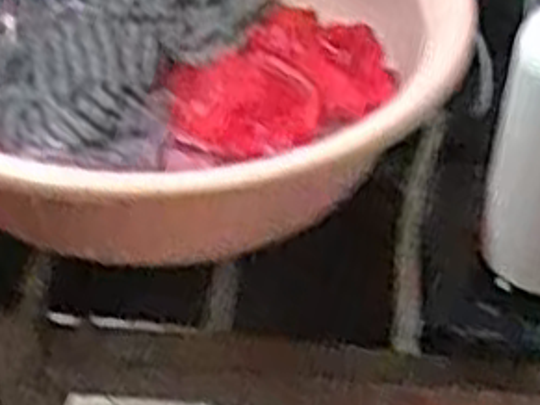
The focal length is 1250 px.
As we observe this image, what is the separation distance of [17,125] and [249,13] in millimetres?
134

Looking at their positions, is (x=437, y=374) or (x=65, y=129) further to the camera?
(x=437, y=374)

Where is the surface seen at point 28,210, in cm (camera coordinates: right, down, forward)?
(-11.0, 0.4, 58.6)

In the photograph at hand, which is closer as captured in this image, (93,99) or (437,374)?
(93,99)

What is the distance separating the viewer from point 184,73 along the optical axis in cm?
58.9

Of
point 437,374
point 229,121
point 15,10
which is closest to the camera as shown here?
point 229,121

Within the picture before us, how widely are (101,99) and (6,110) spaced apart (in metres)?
0.042

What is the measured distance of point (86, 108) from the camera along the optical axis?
57.5cm

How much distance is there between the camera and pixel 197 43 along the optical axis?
60.6 cm

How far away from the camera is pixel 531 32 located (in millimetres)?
546

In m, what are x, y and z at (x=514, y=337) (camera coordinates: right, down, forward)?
(0.121, 0.067, 0.613)

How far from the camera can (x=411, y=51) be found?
1.969 feet

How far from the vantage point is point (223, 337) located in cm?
68.5

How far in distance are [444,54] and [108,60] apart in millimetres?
164

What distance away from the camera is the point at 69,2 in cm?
62.4

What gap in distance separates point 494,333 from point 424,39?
0.149 metres

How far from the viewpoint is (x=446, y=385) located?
0.696 metres

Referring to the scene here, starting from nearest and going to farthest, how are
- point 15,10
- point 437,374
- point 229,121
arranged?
point 229,121 → point 15,10 → point 437,374

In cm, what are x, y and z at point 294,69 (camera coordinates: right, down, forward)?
(1.2, -6.4, 60.4)

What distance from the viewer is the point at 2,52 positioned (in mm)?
604

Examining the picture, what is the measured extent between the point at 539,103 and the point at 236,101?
13.7cm

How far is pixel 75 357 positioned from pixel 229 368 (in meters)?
0.088

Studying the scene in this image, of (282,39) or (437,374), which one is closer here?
(282,39)
